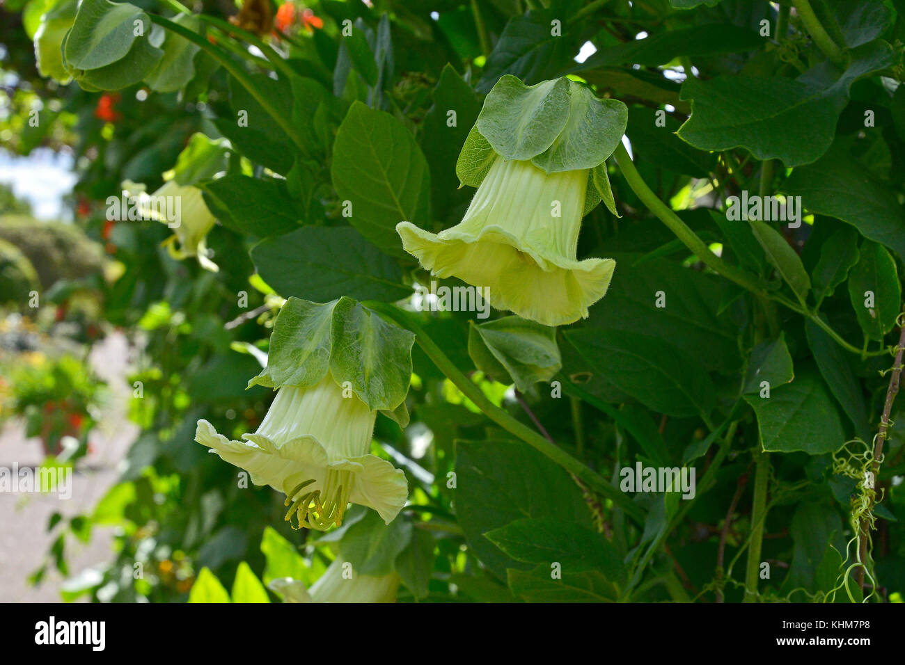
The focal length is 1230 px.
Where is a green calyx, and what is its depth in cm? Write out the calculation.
Location: (545, 132)
Edge pixels: (470, 130), (623, 134)
Apparent span = √((623 − 470)² + (134 − 130)²) = 153 px
Physical span ≈ 4.2 cm
Distance from the camera = focal length × physical span / apparent span = 1230 × 4.2 / 153 = 33.8 cm
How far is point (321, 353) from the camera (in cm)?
35.9
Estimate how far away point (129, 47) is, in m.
0.43
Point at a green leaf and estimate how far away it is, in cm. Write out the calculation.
Location: (784, 112)
Edge pixels: (679, 132), (890, 63)
Apparent span = √((890 − 679)² + (132 − 63)²) = 222 px
Physical span ≈ 6.7 cm
Distance from the camera = focal length × physical span / apparent span = 1230 × 6.7 / 222 = 37.1 cm
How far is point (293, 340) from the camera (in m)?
0.36
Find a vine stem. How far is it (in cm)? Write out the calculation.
Location: (504, 417)
Edge pixels: (363, 303), (640, 523)
Apparent span = √((640 − 363)² + (523 − 303)²) = 354 px
Physical span ≈ 11.4 cm
Distance from the camera = focal length × physical span / apparent span = 1230 × 11.4 / 354 = 39.6 cm
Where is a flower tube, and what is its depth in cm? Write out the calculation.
Location: (530, 201)
Edge pixels: (503, 307), (561, 80)
Apparent span = √((561 − 503)² + (307 − 80)²) = 234 px
Physical span ≈ 6.6 cm
Distance from the camera = focal length × physical span / apparent span = 1230 × 6.6 / 234 = 34.7 cm
